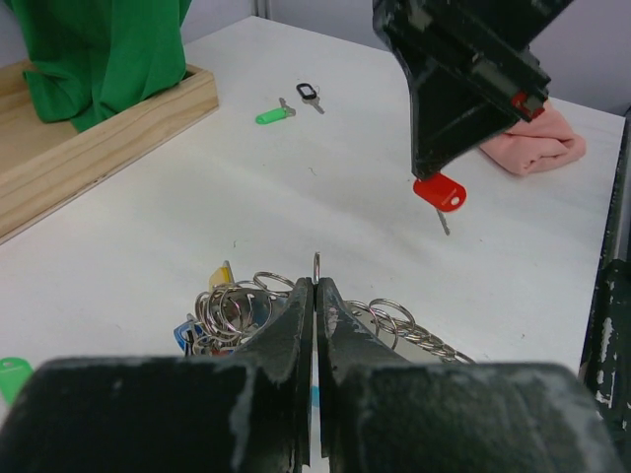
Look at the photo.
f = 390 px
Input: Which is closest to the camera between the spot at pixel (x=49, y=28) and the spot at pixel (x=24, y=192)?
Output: spot at pixel (x=24, y=192)
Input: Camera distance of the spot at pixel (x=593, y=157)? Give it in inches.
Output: 19.1
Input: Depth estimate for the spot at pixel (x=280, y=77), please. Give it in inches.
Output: 24.0
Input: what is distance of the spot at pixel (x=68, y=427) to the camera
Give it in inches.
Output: 1.2
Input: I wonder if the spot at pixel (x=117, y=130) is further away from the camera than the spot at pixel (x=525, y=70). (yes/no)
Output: Yes.
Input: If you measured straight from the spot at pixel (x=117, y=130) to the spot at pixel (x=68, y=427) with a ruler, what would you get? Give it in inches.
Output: 17.9
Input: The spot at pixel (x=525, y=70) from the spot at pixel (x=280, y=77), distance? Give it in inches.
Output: 19.1
